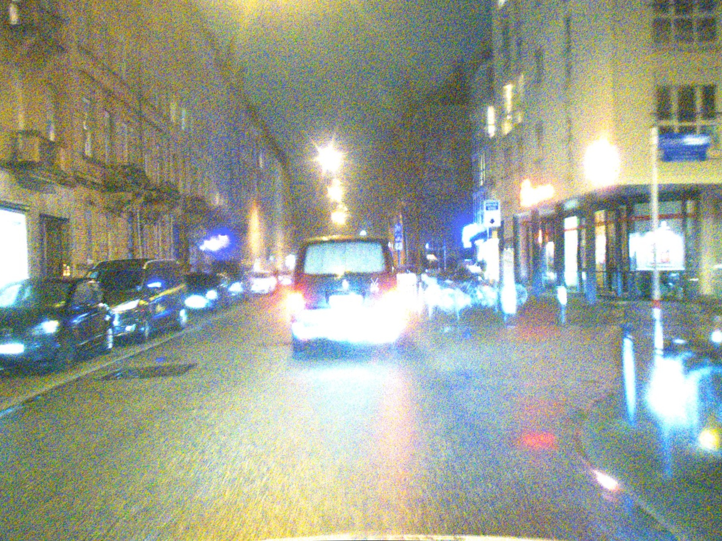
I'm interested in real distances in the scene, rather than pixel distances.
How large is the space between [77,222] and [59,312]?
13687 millimetres

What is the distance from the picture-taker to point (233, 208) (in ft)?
195

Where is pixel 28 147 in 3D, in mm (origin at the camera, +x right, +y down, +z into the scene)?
(-8948, -3168, 19714)

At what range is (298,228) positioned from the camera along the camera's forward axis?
1161cm

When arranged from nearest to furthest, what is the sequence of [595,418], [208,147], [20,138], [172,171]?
[595,418], [20,138], [172,171], [208,147]

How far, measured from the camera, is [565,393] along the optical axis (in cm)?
827

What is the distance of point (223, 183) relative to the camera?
5449 cm

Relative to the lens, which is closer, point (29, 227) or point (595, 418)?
point (595, 418)

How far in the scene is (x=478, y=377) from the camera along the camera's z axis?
9.75 m

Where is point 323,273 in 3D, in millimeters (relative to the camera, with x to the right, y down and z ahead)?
(-598, 47, 11653)

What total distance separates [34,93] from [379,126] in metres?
23.3

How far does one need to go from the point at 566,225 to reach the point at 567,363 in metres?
14.9

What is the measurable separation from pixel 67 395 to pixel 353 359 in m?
4.27

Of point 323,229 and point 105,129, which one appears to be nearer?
point 323,229

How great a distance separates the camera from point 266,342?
14990mm

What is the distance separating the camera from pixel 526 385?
9.13m

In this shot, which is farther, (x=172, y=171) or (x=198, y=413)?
(x=172, y=171)

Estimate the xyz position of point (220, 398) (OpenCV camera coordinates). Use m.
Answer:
(-1.66, 1.45, 8.65)

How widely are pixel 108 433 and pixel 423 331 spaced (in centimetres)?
1026

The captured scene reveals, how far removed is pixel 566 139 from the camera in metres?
23.6

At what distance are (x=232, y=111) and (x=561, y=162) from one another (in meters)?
40.2

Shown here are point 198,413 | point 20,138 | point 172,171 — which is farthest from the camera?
point 172,171

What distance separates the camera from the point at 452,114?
6799 cm
